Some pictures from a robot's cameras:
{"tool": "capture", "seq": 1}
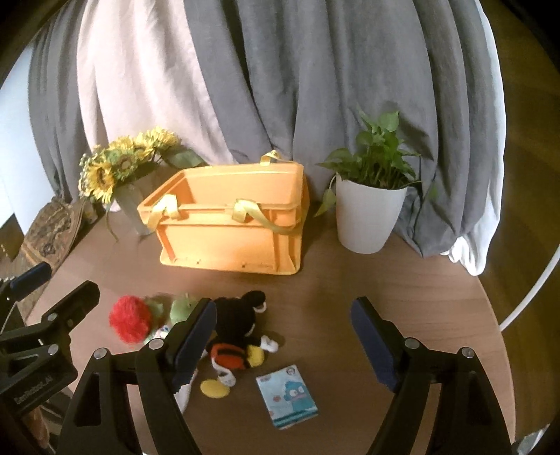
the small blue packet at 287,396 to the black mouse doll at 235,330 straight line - 10.5cm
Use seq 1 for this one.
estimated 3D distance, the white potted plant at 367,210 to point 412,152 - 17.8cm
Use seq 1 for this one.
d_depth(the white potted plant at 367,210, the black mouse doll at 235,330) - 9.2cm
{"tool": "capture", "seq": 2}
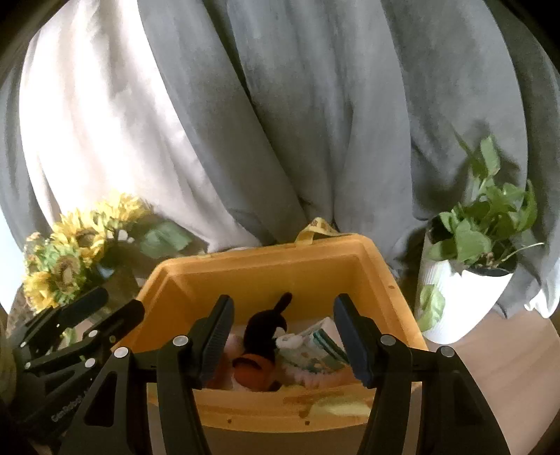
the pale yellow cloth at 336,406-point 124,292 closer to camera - the pale yellow cloth at 336,406
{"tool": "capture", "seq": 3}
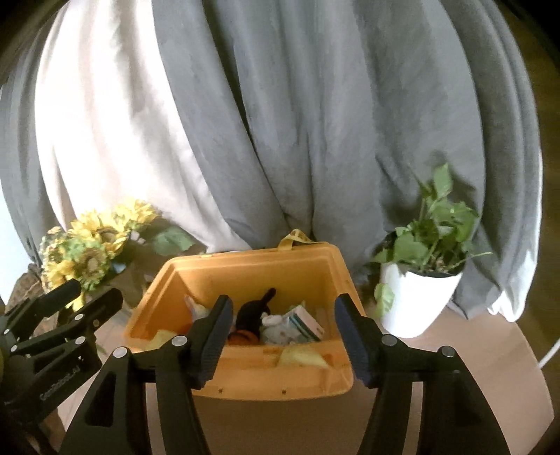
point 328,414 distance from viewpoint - 22.0cm
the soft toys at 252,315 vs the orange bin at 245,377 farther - the soft toys
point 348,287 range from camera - 25.0cm
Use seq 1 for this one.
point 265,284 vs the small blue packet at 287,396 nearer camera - the small blue packet at 287,396
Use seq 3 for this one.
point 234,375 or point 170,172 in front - point 234,375
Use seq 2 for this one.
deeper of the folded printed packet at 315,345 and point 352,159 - point 352,159
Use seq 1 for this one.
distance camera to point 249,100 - 39.4cm
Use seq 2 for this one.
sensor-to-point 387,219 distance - 27.8cm
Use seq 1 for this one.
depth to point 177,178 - 43.4cm
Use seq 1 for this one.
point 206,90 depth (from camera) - 45.2cm
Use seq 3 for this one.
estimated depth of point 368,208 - 33.9cm
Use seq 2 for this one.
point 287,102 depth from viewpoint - 22.3cm
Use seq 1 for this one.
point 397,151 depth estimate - 27.5cm
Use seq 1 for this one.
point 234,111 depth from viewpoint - 42.0cm
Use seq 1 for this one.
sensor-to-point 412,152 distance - 35.8cm
